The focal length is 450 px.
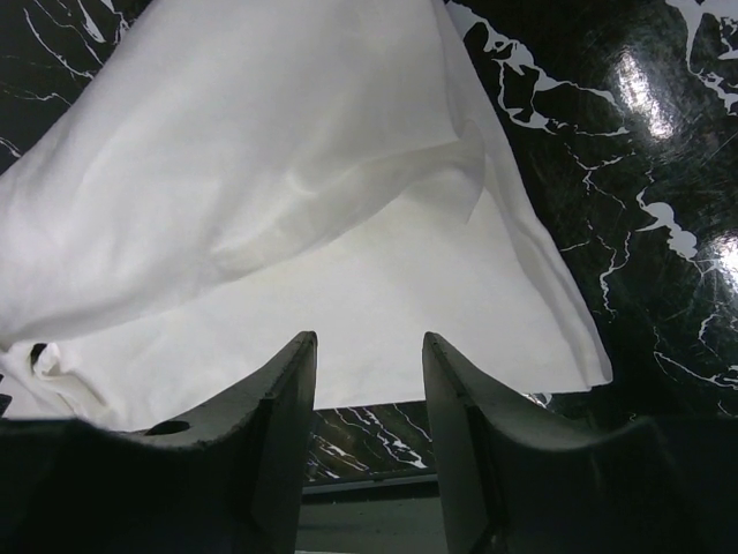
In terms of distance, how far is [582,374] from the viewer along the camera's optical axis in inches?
8.17

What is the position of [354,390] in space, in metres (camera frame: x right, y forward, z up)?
(-0.012, 0.288, -0.069)

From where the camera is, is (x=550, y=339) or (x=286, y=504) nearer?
(x=286, y=504)

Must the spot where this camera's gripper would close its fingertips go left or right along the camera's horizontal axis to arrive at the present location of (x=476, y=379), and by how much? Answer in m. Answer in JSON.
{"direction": "right", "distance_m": 0.025}

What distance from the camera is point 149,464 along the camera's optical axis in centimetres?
4.5

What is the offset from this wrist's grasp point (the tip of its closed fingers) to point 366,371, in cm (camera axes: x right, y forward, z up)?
(-0.3, 12.0, -3.4)

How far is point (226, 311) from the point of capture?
27.4 centimetres

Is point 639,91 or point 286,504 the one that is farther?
point 639,91

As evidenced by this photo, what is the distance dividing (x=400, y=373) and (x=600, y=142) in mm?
162

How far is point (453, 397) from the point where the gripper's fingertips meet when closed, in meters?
0.06

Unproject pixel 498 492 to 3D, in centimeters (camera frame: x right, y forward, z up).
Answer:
(1.7, 6.2, -2.9)

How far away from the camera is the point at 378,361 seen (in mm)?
260

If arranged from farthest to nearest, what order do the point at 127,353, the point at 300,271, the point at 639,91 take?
1. the point at 127,353
2. the point at 300,271
3. the point at 639,91

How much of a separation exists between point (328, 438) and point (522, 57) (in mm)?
306

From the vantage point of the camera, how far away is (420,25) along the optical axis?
13.7 cm

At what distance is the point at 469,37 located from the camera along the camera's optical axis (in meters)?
0.14

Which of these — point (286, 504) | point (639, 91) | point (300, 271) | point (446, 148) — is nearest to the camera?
point (286, 504)

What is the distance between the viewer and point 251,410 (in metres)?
0.08

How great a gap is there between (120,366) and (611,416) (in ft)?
1.18

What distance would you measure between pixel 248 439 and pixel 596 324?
0.17 meters

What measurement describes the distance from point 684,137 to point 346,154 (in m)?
0.11

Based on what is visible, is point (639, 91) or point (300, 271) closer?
point (639, 91)

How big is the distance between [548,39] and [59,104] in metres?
0.21

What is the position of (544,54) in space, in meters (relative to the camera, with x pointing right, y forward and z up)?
(0.051, 0.133, 0.068)

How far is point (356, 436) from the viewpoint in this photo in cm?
34.3

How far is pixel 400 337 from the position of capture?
0.790 feet

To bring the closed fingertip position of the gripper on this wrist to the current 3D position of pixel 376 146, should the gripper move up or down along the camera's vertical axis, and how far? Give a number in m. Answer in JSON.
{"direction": "up", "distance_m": 0.069}
